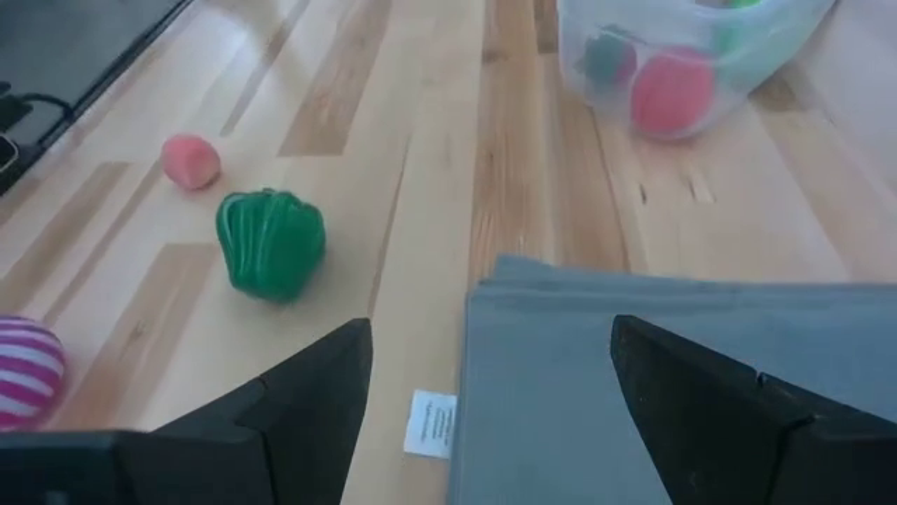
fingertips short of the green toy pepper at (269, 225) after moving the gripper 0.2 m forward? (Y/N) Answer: N
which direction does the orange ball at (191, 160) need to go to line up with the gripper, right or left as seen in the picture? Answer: right
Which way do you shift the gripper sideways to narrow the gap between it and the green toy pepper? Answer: left
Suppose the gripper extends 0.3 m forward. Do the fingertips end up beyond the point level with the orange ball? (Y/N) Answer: Y
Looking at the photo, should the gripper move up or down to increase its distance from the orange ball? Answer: down
